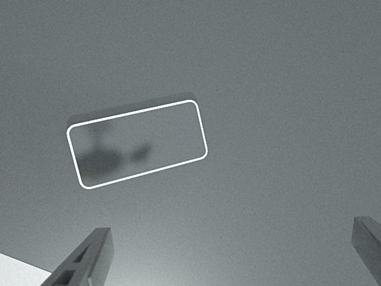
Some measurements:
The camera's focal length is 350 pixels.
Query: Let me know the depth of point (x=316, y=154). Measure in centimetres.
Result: approximately 47.6 centimetres
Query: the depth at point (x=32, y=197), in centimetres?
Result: approximately 38.9 centimetres
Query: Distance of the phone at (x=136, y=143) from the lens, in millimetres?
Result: approximately 406 millimetres
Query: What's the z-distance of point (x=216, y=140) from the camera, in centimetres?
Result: approximately 43.8 centimetres
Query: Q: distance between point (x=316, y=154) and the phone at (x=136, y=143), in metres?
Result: approximately 0.250 metres
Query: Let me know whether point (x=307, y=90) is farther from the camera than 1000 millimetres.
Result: no
